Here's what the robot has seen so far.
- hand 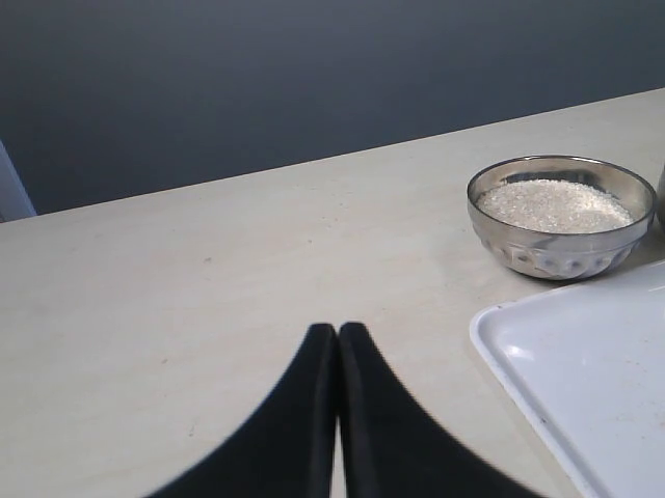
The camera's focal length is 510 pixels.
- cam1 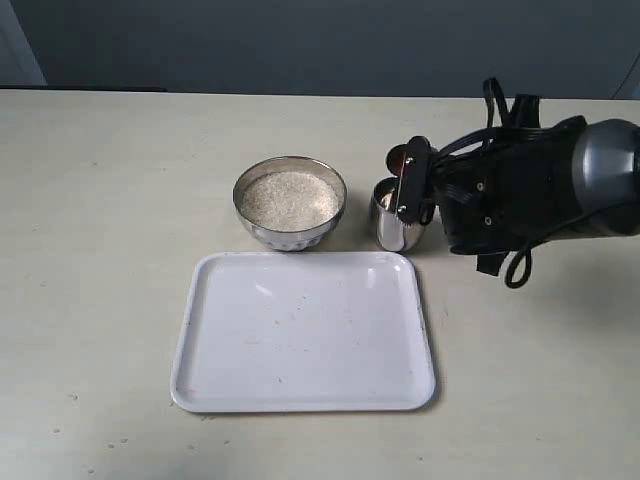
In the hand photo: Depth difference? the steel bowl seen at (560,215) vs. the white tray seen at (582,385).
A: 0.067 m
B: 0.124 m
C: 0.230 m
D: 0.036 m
B
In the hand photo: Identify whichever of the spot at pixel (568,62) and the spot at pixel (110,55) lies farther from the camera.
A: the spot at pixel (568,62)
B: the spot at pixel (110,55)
A
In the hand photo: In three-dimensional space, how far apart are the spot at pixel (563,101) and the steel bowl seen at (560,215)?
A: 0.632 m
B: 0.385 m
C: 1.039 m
A
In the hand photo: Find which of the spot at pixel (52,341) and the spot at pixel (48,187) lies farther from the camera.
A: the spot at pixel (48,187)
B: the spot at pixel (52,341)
A
